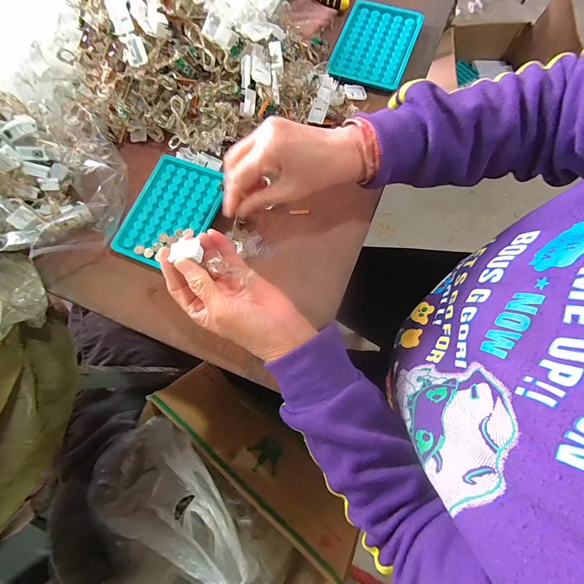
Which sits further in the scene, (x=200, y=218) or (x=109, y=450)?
(x=109, y=450)

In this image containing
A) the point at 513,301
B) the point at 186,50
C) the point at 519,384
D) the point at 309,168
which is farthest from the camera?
the point at 186,50

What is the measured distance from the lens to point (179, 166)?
37.3 centimetres

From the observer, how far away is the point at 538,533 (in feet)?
0.497

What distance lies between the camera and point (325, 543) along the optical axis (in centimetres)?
48.2

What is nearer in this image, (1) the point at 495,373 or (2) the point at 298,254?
(1) the point at 495,373

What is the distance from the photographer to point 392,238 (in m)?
1.138

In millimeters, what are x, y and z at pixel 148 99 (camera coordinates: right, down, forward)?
(-169, -226, 362)

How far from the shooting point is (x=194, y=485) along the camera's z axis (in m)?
0.402

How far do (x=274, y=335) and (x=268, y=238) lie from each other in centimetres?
13.0

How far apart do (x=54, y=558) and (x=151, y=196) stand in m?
0.678

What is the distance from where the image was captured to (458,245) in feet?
3.708

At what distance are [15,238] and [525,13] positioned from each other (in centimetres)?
203.6

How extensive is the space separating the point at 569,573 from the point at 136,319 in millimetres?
370

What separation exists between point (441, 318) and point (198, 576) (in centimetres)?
41.8

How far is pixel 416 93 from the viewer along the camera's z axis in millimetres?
265

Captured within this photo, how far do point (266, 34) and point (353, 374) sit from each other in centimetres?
36.9

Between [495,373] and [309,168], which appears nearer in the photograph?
[495,373]

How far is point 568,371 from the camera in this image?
17.4cm

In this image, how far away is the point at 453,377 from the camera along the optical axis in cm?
25.2

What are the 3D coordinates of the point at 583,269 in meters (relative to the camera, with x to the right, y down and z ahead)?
(0.175, -0.013, 0.185)

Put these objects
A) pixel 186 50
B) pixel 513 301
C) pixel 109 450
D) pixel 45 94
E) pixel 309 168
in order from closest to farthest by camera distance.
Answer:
1. pixel 513 301
2. pixel 309 168
3. pixel 186 50
4. pixel 45 94
5. pixel 109 450

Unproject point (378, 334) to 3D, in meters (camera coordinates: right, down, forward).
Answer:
(0.160, 0.078, 0.569)
